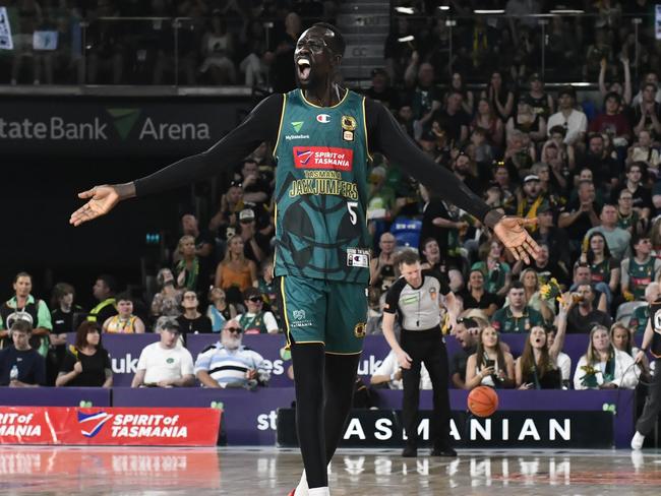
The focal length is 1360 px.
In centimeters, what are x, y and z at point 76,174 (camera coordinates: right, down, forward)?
(-503, -146, 2692)

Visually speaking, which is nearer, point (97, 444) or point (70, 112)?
point (97, 444)

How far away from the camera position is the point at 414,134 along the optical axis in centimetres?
2214

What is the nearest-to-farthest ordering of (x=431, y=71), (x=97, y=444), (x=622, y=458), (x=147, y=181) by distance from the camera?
(x=147, y=181) < (x=622, y=458) < (x=97, y=444) < (x=431, y=71)

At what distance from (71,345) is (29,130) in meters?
7.32

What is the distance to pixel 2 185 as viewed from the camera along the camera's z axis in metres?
27.2

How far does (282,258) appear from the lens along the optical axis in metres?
6.80

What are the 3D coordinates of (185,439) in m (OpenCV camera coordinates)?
(-1.67, 2.21, 15.64)

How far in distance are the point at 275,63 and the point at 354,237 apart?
51.8ft

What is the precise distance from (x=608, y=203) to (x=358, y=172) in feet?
42.2

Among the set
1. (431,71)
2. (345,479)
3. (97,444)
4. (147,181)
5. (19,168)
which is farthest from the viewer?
(19,168)

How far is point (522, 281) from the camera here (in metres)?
17.3

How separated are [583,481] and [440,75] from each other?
13.6 metres

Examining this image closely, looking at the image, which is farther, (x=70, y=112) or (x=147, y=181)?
(x=70, y=112)

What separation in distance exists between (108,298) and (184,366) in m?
3.55

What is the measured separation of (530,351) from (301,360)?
9.86 meters

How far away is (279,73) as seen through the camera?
22062 mm

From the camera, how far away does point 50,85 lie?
23.2 metres

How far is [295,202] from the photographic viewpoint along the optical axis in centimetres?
677

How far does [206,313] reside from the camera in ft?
61.0

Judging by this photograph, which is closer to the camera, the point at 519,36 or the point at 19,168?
the point at 519,36

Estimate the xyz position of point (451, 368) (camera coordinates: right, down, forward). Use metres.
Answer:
(1.47, 1.47, 16.55)

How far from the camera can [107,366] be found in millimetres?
17203
